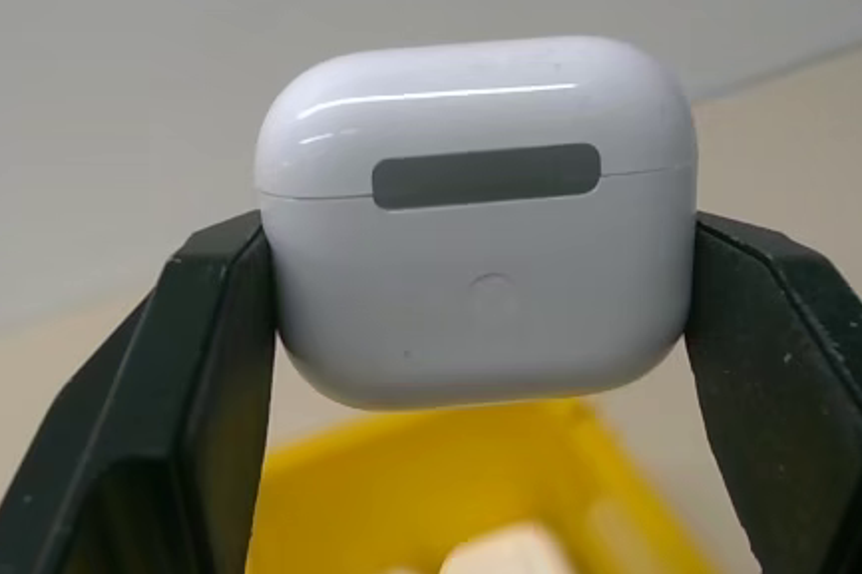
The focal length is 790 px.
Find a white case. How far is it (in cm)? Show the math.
Position in the image: (480, 206)
Endpoints: (270, 239), (692, 205)
Size in the image = sqrt((692 - 270)^2 + (239 - 205)^2) = 423 px
Actual size ≈ 4.8 cm
Depth = focal length * actual size / size in the image = 790 * 4.8 / 423 = 9.0 cm
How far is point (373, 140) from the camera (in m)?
0.084
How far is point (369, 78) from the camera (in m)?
0.087
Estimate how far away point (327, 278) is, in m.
0.088
